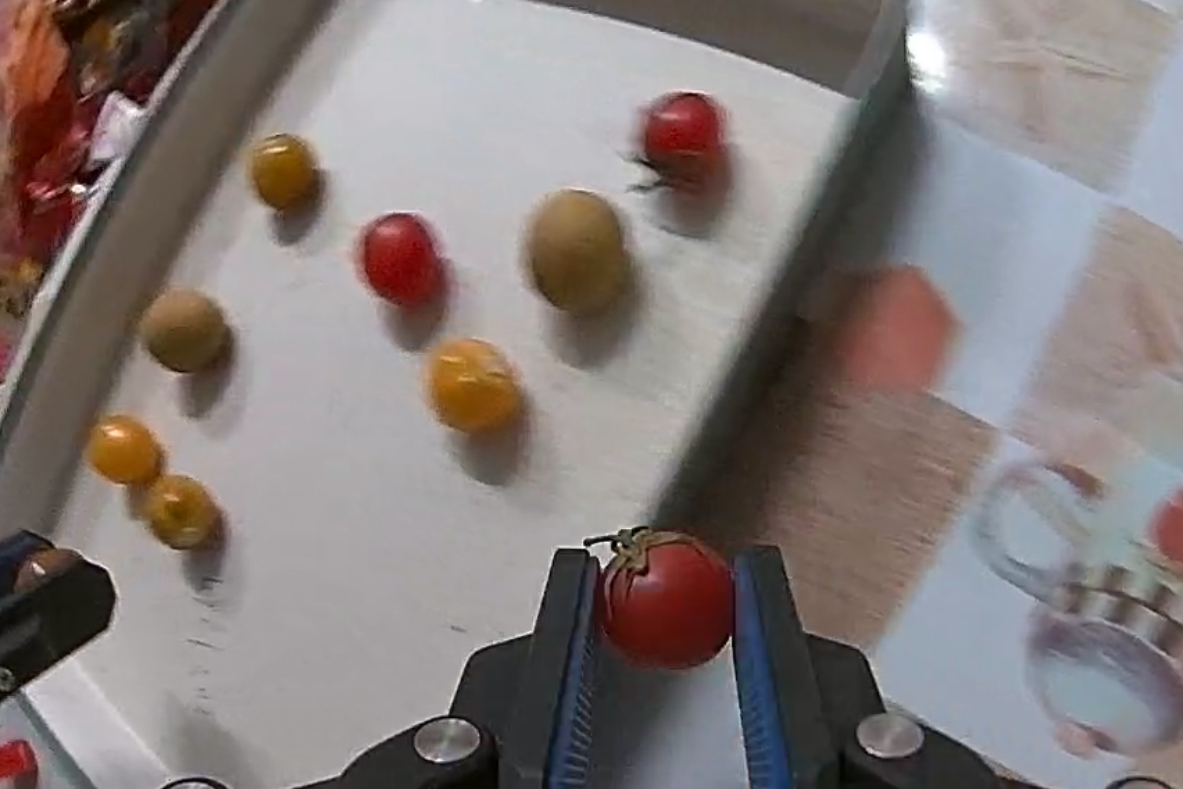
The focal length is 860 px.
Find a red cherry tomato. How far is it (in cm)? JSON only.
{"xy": [663, 589], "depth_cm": 11.8}
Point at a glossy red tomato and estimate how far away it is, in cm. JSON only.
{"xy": [685, 131], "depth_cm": 19.6}
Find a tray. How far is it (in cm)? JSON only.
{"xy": [470, 43], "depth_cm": 24.6}
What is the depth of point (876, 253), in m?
0.199
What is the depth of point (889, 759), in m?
0.071
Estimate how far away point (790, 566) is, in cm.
18.7
